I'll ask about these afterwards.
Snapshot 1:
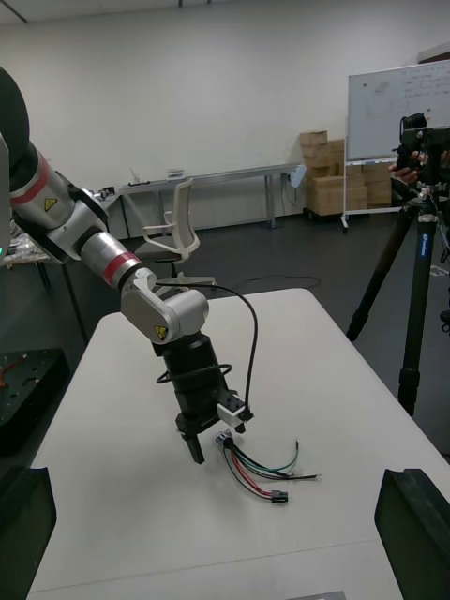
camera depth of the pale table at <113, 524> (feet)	2
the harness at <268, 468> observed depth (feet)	2
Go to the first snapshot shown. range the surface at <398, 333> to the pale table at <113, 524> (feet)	7
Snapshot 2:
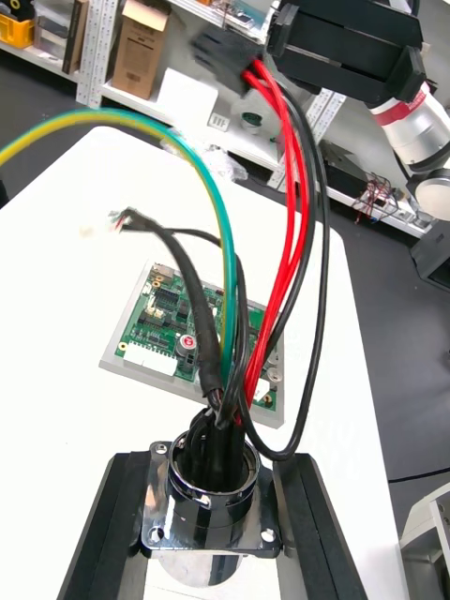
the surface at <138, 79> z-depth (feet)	7
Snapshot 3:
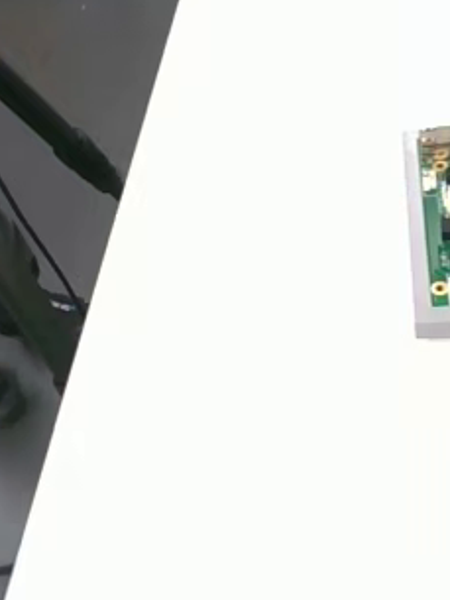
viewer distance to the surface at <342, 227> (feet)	2
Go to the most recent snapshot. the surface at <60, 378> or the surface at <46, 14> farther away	surface at <46, 14>
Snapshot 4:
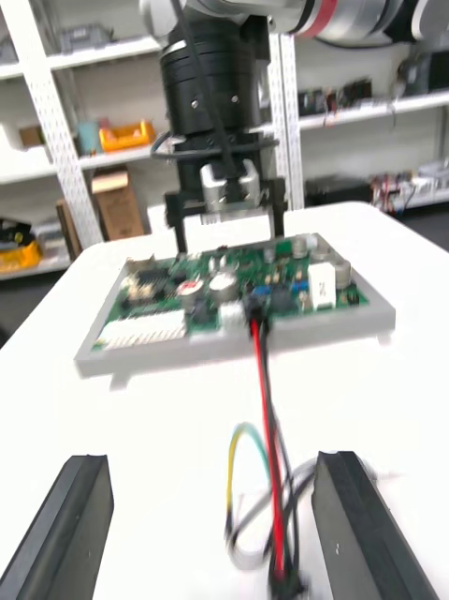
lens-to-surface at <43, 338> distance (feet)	2
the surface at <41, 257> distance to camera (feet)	8
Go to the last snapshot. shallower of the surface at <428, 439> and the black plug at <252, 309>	black plug at <252, 309>
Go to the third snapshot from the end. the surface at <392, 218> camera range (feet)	9
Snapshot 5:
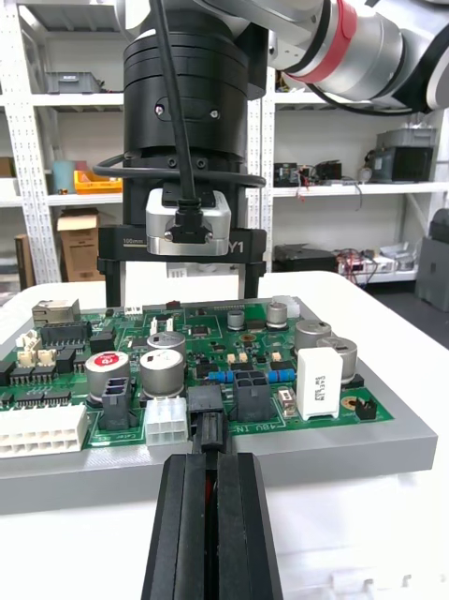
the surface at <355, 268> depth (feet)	8
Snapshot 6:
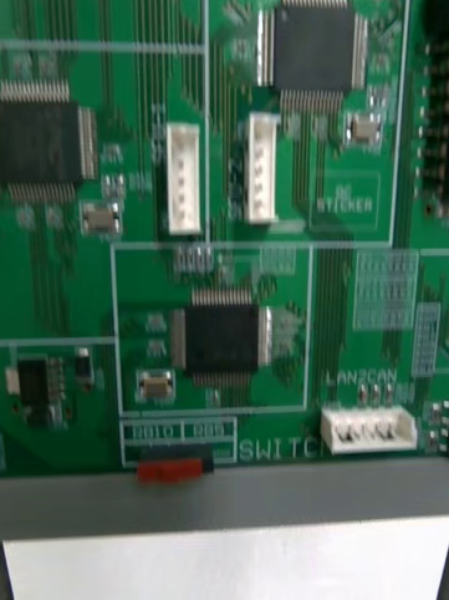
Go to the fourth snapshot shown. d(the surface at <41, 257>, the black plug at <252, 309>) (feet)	9
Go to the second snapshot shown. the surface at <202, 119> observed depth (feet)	8
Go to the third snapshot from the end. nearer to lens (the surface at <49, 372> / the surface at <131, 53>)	surface at <49, 372>
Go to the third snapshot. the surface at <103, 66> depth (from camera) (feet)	7
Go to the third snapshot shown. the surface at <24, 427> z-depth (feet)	5
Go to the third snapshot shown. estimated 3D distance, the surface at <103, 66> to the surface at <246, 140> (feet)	5
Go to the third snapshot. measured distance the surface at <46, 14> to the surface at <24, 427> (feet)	5
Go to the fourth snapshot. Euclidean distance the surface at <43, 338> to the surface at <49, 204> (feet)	8
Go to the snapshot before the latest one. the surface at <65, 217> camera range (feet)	8
